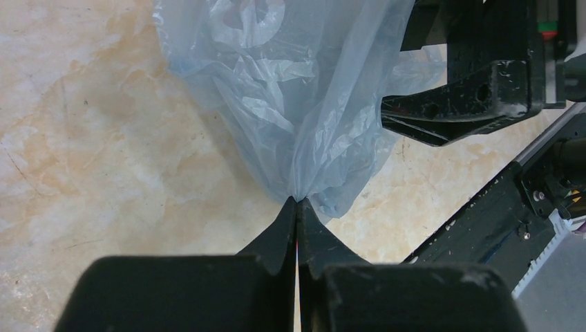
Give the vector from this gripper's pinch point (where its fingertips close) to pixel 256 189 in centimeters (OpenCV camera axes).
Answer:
(-3.3, 0.0, 8.9)

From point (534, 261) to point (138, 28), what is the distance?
0.487m

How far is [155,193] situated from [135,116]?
0.056 meters

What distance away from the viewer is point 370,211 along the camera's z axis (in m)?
0.281

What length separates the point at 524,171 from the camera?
1.217ft

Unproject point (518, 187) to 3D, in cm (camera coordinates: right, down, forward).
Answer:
(27.5, 2.6, 36.8)

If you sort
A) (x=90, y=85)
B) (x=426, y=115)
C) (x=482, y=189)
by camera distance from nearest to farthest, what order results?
(x=426, y=115) < (x=90, y=85) < (x=482, y=189)

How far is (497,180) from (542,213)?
80 mm

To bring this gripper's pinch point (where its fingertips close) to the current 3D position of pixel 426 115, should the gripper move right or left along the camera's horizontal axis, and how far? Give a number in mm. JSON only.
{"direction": "right", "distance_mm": 69}

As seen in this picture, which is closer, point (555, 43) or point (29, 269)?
point (555, 43)

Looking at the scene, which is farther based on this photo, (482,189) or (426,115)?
(482,189)

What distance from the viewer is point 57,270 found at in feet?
0.601

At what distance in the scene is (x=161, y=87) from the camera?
0.711ft

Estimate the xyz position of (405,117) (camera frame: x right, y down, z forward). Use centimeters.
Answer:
(6.3, -2.8, 17.4)

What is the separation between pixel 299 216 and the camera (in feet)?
0.394

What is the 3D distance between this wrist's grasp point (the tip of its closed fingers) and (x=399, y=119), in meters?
0.093

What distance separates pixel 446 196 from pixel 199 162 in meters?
0.257

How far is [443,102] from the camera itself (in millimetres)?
149

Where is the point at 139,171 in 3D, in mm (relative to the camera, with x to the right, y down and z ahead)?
(-110, 4, 207)

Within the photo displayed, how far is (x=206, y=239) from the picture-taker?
220 mm

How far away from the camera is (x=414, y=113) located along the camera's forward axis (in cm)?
16.5

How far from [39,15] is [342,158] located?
215 millimetres

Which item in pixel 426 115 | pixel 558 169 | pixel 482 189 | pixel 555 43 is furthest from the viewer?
pixel 558 169

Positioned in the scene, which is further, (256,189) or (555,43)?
(256,189)

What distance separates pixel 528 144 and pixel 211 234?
0.416m

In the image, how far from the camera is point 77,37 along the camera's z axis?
0.198 m

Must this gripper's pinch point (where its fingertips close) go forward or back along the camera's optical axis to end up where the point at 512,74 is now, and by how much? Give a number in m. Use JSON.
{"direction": "back", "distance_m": 0.031}
